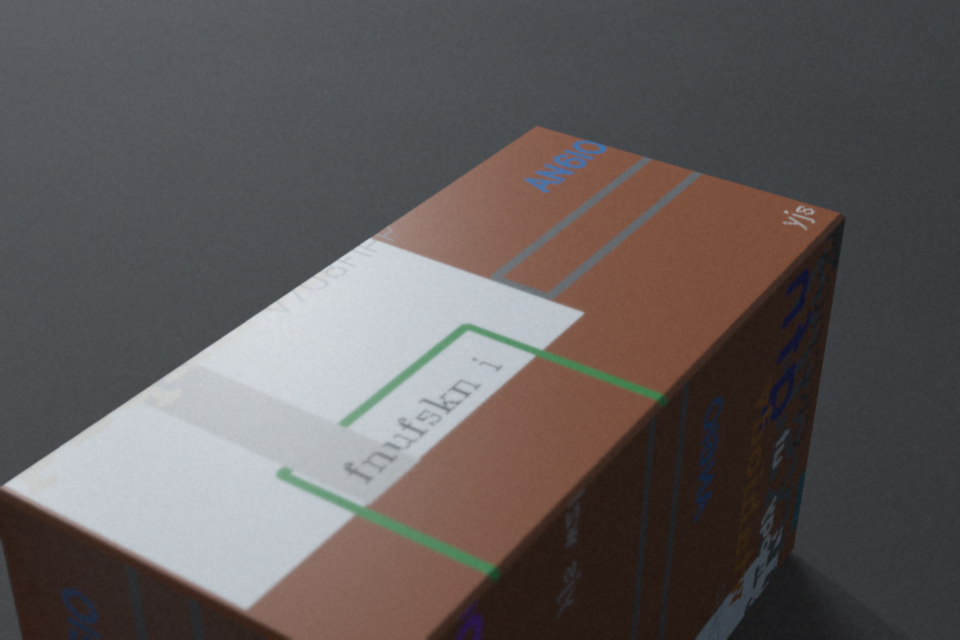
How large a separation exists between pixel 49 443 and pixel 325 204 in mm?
113

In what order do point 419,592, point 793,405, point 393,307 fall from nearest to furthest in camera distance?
1. point 419,592
2. point 393,307
3. point 793,405

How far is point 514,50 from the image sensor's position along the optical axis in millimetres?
480

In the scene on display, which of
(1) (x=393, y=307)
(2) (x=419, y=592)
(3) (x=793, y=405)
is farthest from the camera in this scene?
(3) (x=793, y=405)

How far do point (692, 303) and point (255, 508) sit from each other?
7.4 cm

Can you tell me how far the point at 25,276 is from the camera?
361 millimetres

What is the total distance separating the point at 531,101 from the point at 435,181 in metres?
0.058

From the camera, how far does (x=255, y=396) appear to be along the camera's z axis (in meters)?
0.198

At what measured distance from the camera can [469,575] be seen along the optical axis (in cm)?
16.9

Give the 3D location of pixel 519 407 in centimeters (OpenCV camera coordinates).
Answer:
(0.5, 1.1, 19.6)

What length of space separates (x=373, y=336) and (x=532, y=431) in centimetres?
3.1

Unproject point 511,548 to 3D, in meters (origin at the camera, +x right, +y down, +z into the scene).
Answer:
(0.004, 0.026, 0.173)

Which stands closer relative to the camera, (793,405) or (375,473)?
(375,473)

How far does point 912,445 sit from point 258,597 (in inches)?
7.12

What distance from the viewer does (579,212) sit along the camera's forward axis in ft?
0.790

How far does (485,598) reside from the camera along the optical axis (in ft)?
0.554

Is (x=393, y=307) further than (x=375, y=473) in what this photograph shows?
Yes

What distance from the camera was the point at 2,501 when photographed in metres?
0.181

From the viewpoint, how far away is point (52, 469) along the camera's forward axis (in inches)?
7.26

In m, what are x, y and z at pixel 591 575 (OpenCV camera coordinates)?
(0.014, 0.033, 0.195)

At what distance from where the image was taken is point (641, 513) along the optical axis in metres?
0.204

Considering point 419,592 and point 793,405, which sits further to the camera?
point 793,405
